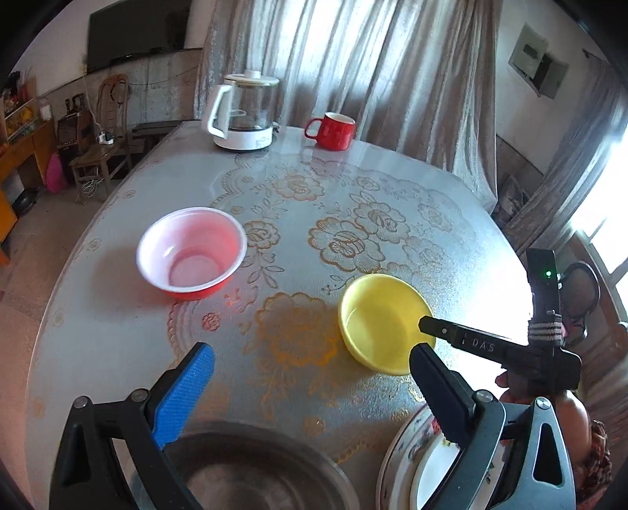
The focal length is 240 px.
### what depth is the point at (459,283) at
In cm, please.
35.7 cm from the camera.

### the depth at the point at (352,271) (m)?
Roughly 0.314 m from the viewpoint.

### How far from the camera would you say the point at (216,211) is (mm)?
Close to 249 mm.

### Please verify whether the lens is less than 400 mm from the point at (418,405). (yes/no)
Yes

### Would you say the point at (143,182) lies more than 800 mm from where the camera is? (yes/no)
No

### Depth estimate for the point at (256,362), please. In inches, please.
Roughly 8.4 in.

